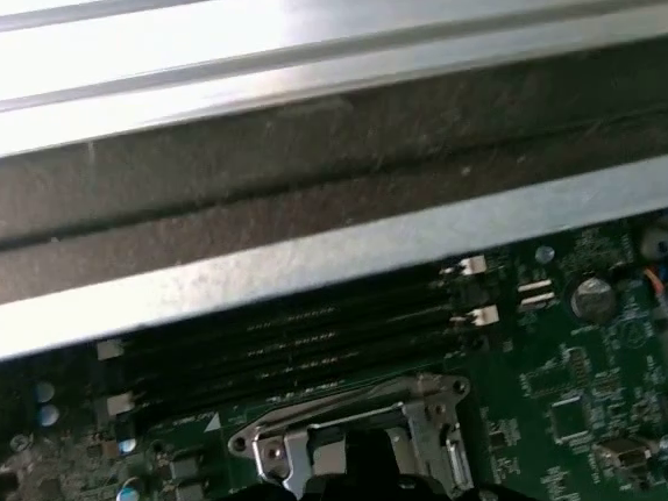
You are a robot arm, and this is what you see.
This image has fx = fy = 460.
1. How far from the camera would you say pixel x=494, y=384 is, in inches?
Looks like 7.7 in.
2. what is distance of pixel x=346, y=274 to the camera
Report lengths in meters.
Roughly 0.046 m from the viewpoint.
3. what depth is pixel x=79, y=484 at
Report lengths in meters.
Roughly 0.179 m from the viewpoint.
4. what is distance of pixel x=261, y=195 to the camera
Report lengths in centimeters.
I'd estimate 4.5 cm.
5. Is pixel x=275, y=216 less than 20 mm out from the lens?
No
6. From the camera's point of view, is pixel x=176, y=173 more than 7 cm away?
No
